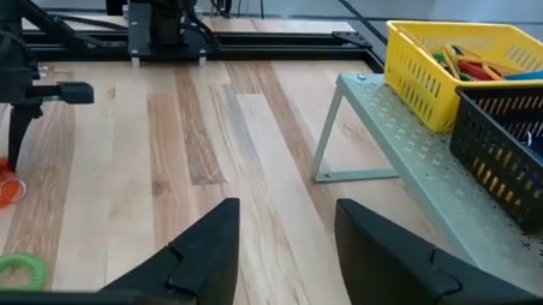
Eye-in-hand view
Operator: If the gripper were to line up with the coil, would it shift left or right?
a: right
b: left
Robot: b: left
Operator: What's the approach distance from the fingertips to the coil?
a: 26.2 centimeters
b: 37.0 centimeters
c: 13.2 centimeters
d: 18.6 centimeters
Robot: a: 26.2 centimeters
